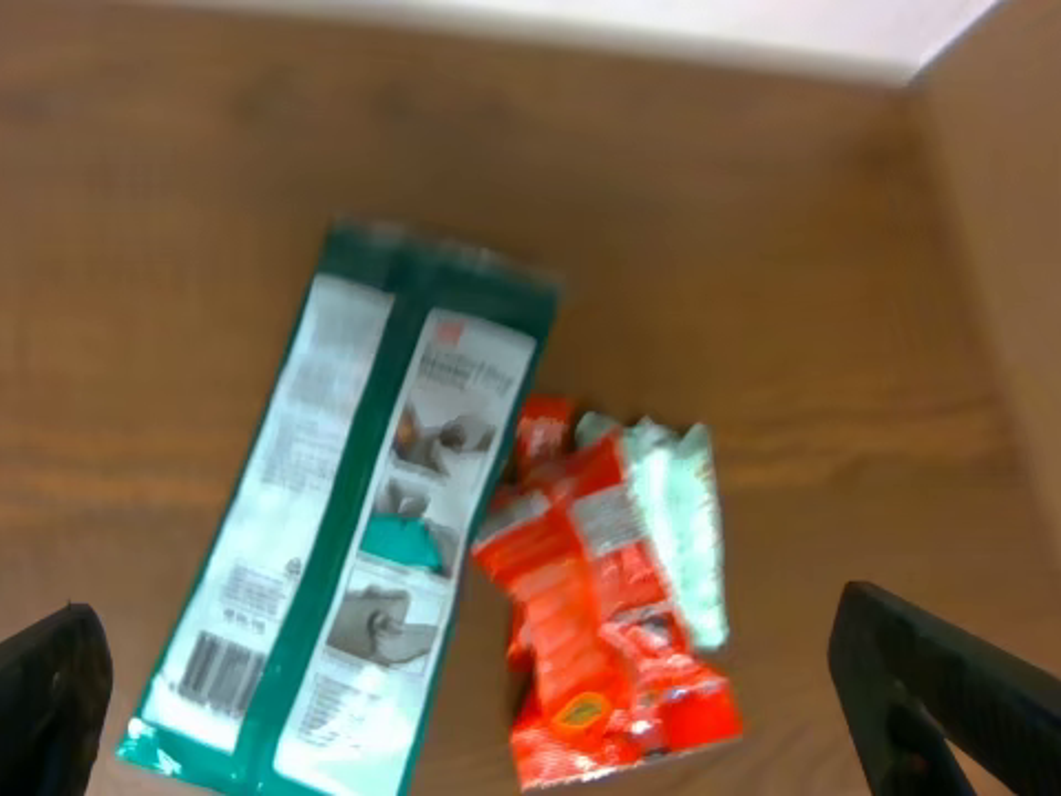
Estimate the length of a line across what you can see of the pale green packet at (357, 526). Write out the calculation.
Real size ≈ 12.7 cm
Opposite edges: (242, 480), (461, 569)
Apparent size = √((461 - 242)² + (569 - 480)²) = 236 px
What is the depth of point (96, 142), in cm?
43.2
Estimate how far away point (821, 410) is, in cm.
49.1
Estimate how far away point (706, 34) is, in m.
0.556
